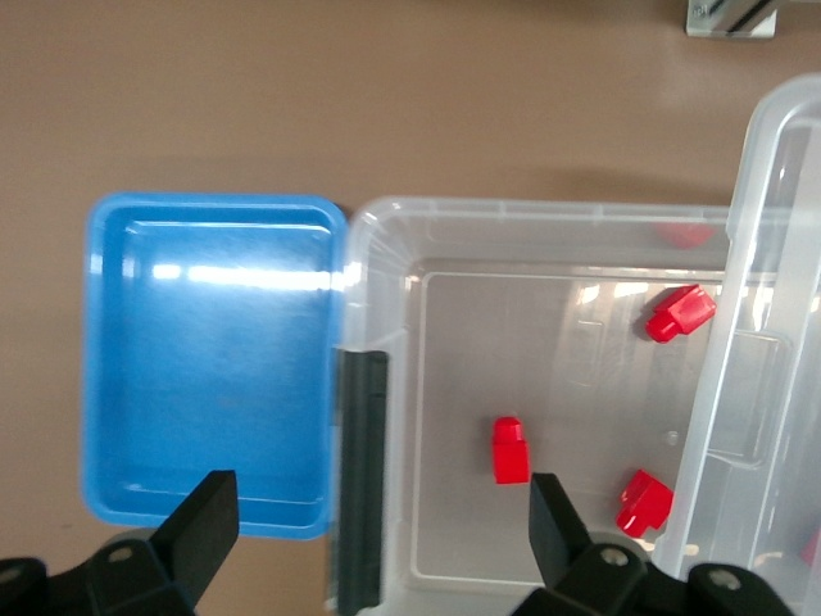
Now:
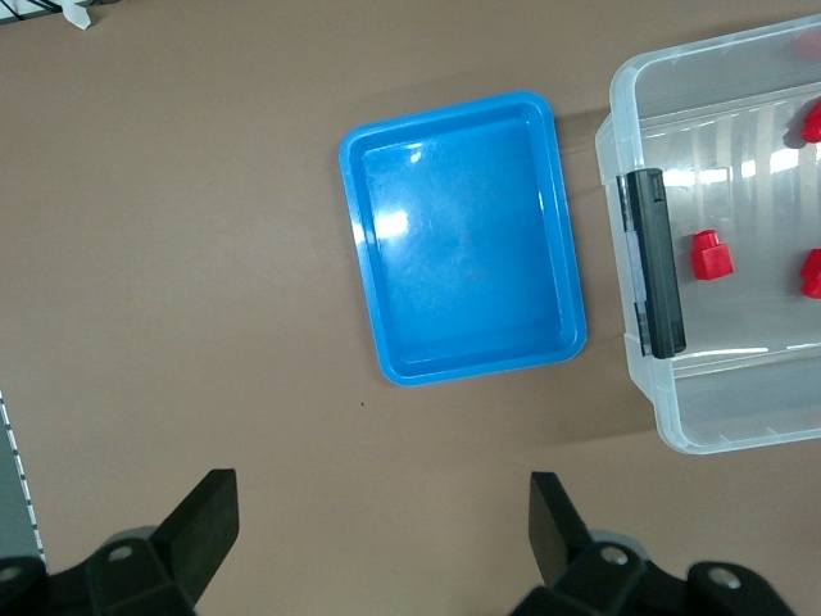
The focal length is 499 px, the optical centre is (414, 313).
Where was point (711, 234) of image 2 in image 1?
[512, 425]
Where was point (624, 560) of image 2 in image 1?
on the gripper
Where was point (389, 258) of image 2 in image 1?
[131, 357]
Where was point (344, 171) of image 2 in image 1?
[93, 240]
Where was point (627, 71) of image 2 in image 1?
[364, 217]
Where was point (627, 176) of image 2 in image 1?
[346, 354]
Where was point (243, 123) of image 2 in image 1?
out of view
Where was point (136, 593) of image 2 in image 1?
on the gripper
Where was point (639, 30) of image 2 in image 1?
[482, 158]
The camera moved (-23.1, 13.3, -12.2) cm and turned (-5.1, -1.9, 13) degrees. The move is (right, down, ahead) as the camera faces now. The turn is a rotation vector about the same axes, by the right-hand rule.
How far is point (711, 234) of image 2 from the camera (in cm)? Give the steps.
Same point in image 1: (512, 425)
Lens distortion: small
With the camera's turn undone = (512, 425) rotated by (5.1, 1.9, -13) degrees = (545, 354)
Shift in x = 545 - 711 = -166 px
Pixels from centre = 545 - 414 = 131 px
Depth = (focal length * move right - pixels from centre * move ahead) / shift = (499 * (-23.1) - 131 * (-12.2)) / (-166) = (-11526.9 - (-1598.2)) / (-166) = -9928.7 / (-166) = 59.8 cm
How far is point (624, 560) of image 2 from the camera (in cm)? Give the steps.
Same point in image 1: it moves with the camera, so can't triangulate
Estimated depth ≈ 10.2 cm
